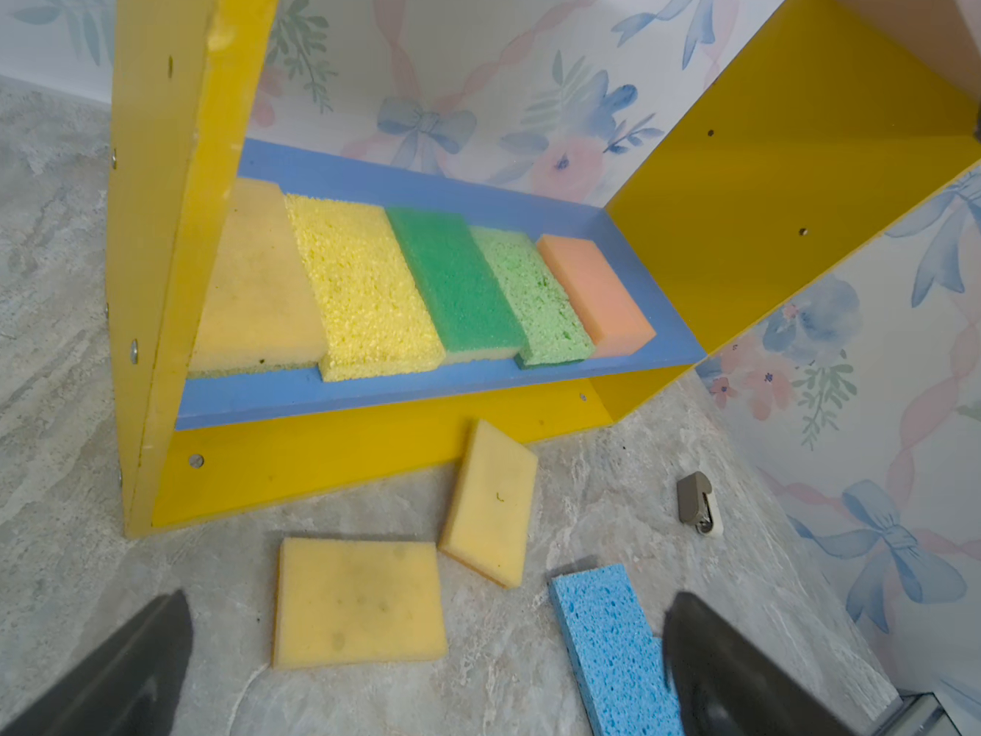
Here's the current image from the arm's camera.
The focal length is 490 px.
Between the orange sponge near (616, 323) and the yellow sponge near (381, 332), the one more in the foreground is the yellow sponge.
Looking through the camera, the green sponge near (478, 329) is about 32 cm away.
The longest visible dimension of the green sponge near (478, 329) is 11 cm.
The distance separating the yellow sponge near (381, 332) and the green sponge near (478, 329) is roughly 7 cm.
